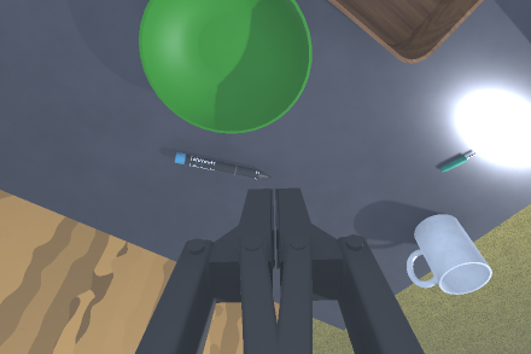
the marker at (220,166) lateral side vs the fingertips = left
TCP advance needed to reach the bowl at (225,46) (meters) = 0.295
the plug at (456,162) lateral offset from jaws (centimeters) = right: 26.5
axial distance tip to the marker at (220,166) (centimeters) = 29.1
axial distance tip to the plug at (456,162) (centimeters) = 30.2
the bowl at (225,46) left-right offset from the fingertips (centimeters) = left: 5.2
